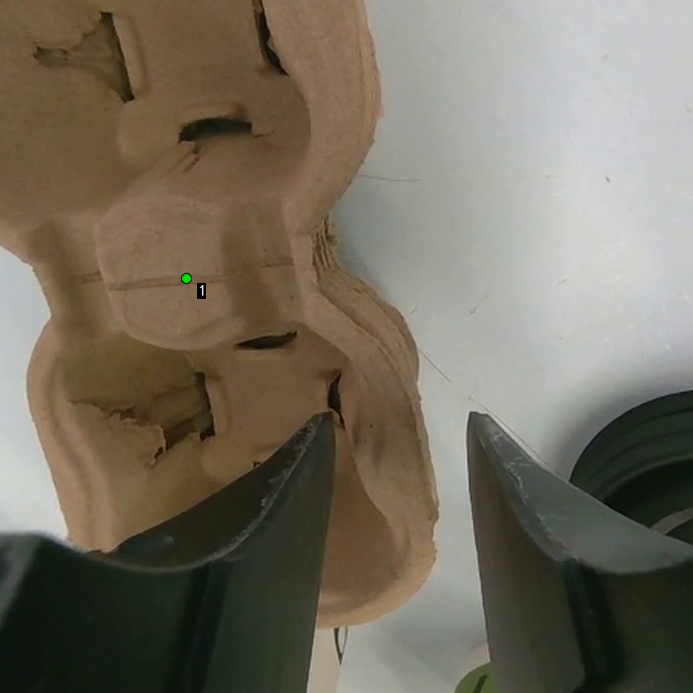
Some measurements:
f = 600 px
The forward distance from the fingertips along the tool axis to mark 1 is 0.017 m.
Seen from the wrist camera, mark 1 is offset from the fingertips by 0.048 m to the left.
